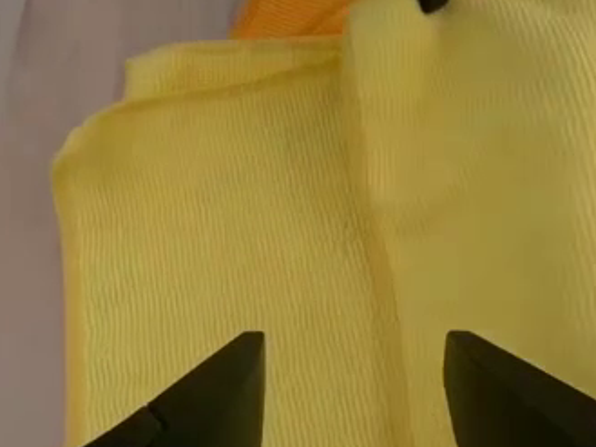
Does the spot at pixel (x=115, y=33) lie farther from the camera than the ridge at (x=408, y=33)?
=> yep
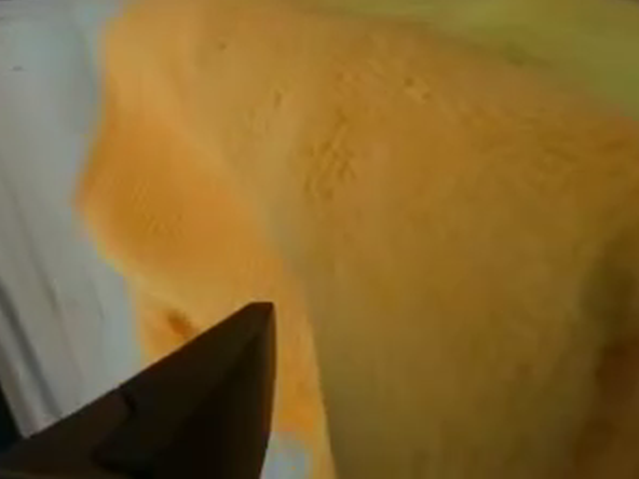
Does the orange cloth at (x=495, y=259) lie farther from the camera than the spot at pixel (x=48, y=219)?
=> nope
